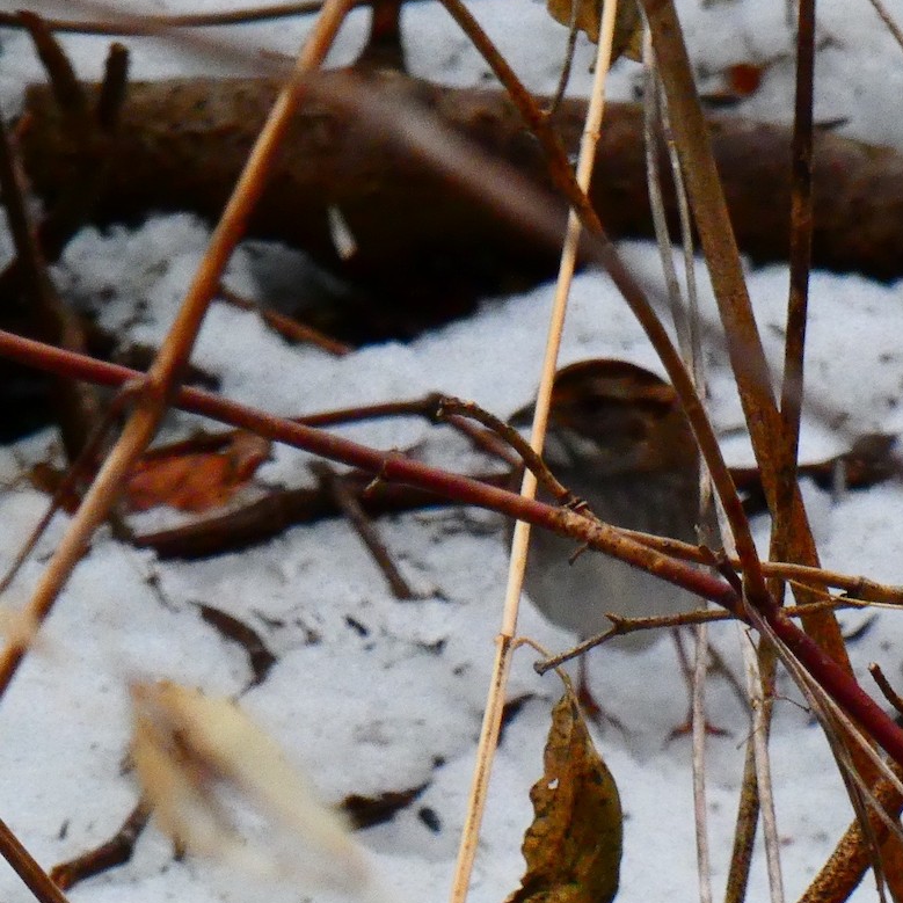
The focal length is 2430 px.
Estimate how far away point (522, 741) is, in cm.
83.6
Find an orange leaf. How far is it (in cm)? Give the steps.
Location: (195, 474)
Edges: (125, 494), (267, 453)
Size in the image = sqrt((267 - 125)**2 + (494 - 453)**2) = 148 px
Actual size ~ 5.6 cm
Distance = focal length * actual size / size in the image = 2430 * 5.6 / 148 = 91.9 cm
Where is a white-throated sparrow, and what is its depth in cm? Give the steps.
Location: (620, 488)
Edges: (601, 631), (623, 361)
Size in the image = sqrt((623 - 601)**2 + (631 - 361)**2) = 271 px
Actual size ~ 10.9 cm
Distance = focal length * actual size / size in the image = 2430 * 10.9 / 271 = 97.7 cm
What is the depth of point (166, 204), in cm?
100.6
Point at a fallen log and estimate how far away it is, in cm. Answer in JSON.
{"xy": [460, 232], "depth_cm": 100.9}
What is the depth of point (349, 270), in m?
1.027
